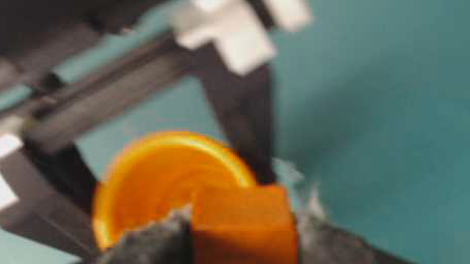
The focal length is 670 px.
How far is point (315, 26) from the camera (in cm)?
37.9
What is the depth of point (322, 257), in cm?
11.8
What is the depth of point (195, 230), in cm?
13.9
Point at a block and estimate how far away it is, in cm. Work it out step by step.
Location: (242, 251)
Edge pixels: (195, 252), (296, 248)
Apparent span = sqrt((296 - 195)^2 + (252 - 248)^2) = 101 px
Actual span ≈ 2.1 cm
Distance from the camera = focal length * actual span / apparent span = 670 * 2.1 / 101 = 13.9 cm
